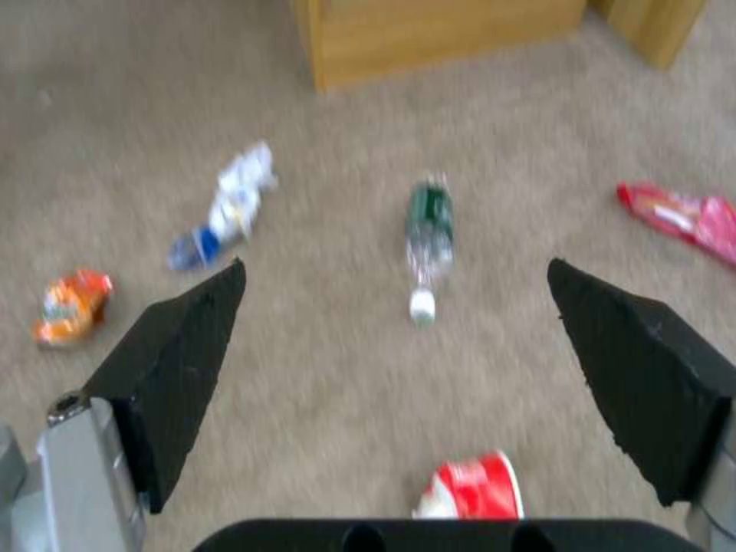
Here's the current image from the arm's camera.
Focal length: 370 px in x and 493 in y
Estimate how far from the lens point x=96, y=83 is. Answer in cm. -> The depth is 67.1 cm.
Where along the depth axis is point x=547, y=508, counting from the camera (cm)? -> Depth: 37.7 cm.
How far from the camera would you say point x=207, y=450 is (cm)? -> 39.9 cm or so.
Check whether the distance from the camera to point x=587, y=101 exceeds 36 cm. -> yes
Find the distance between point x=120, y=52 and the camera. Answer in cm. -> Close to 71.5 cm.
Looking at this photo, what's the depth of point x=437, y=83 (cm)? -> Roughly 68.1 cm.
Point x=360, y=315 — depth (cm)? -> It's about 47.1 cm away.
